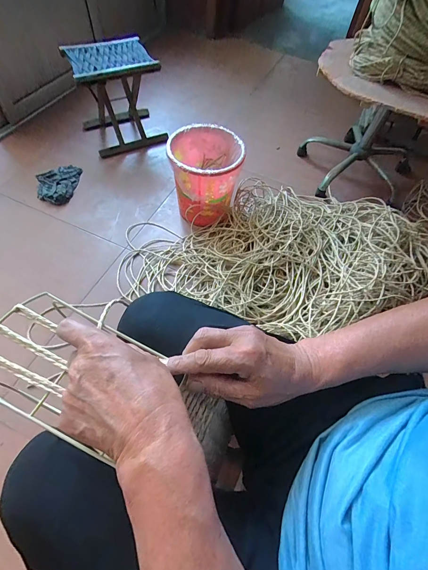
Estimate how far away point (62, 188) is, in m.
1.111
